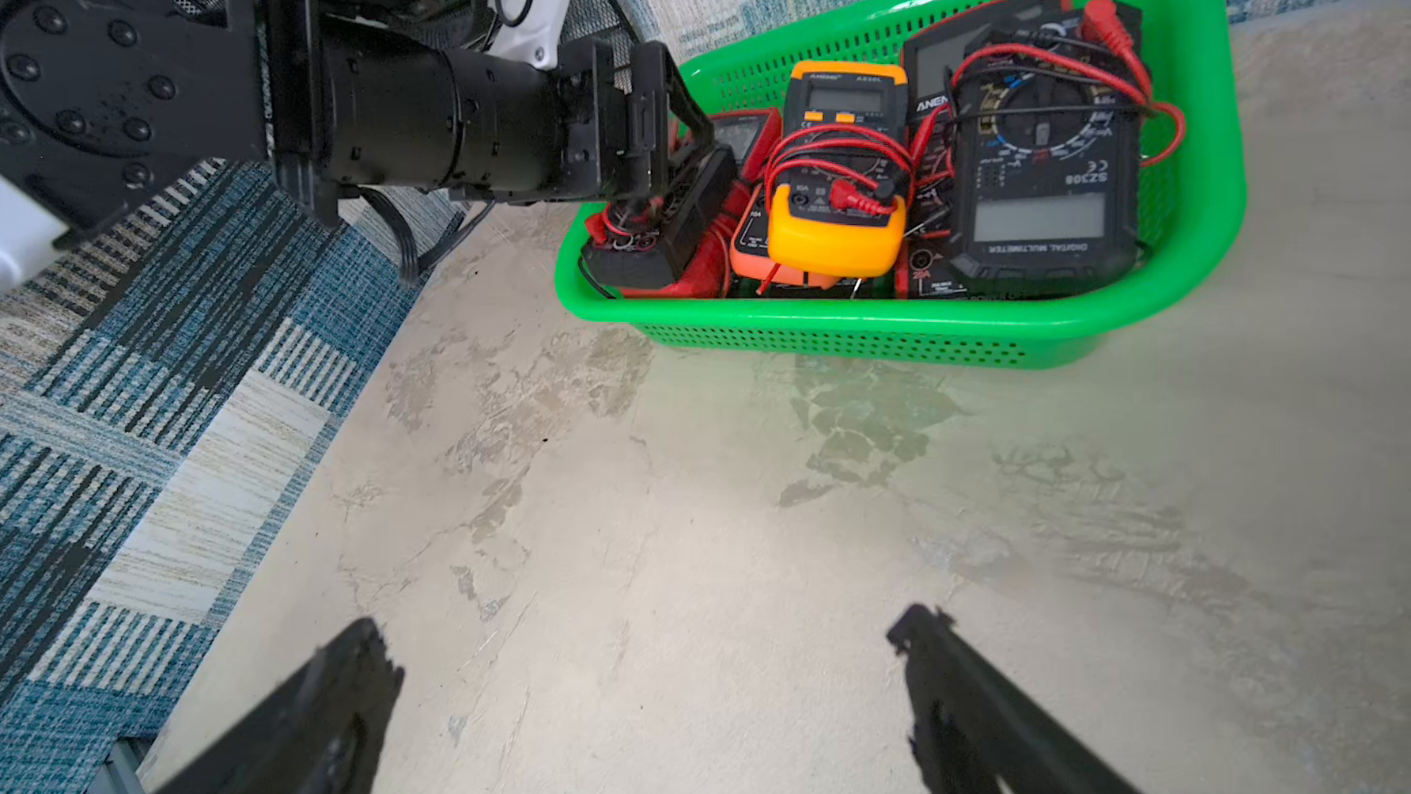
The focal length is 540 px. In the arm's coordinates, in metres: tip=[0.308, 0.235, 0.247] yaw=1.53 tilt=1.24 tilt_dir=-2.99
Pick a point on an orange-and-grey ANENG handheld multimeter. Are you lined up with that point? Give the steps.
Orange-and-grey ANENG handheld multimeter: at (839, 172)
Going straight down, the gripper lands at: (883, 780)
Error right in the image ≈ 0.065 m (as if seen from straight overhead; perspective puts the point's pixel left of the landing spot)
Error up in the image ≈ 0.219 m
Image right, in the arm's axes = (cos(yaw), sin(yaw)) = (cos(1.53), sin(1.53)) = (0.041, 0.999)
Image up, in the arm's axes = (-sin(yaw), cos(yaw)) = (-0.999, 0.041)
Move = error right × image right + error up × image up = 0.065 × (0.041, 0.999) + 0.219 × (-0.999, 0.041) = (-0.216, 0.074) m
Target = tip + move = (0.308, 0.235) + (-0.216, 0.074) = (0.092, 0.309) m
Distance to move = √((-0.216)² + 0.074²) = 0.228 m
Lined up (within 0.02 m)? 0.228 ≥ 0.02, so no
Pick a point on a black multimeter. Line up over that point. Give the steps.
Black multimeter: at (1045, 188)
Going straight down, the gripper lands at: (883, 780)
Error right in the image ≈ 0.139 m
Error up in the image ≈ 0.178 m
Image right, in the arm's axes = (cos(yaw), sin(yaw)) = (cos(1.53), sin(1.53)) = (0.041, 0.999)
Image up, in the arm's axes = (-sin(yaw), cos(yaw)) = (-0.999, 0.041)
Move = error right × image right + error up × image up = 0.139 × (0.041, 0.999) + 0.178 × (-0.999, 0.041) = (-0.172, 0.146) m
Target = tip + move = (0.308, 0.235) + (-0.172, 0.146) = (0.136, 0.381) m
Distance to move = √((-0.172)² + 0.146²) = 0.226 m
Lined up already (within 0.02 m)? 0.226 ≥ 0.02, so no
